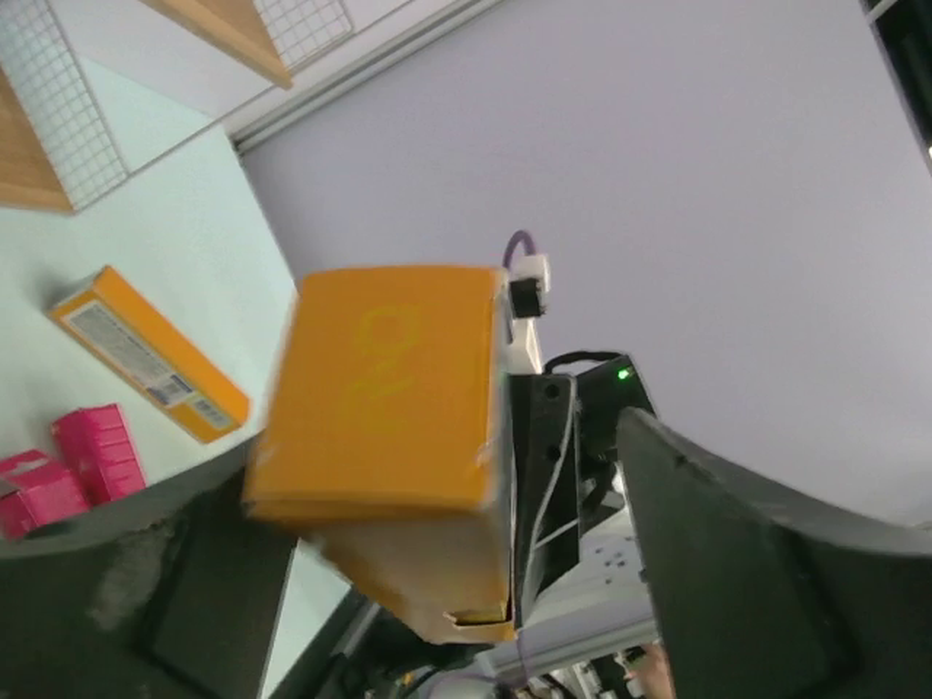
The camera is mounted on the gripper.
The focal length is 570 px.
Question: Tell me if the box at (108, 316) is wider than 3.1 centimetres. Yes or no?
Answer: Yes.

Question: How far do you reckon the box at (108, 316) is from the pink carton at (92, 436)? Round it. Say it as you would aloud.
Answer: Eleven centimetres.

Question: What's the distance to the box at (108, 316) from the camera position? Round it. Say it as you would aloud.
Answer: Forty-seven centimetres.

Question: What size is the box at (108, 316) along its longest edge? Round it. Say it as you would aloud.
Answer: Eighteen centimetres.

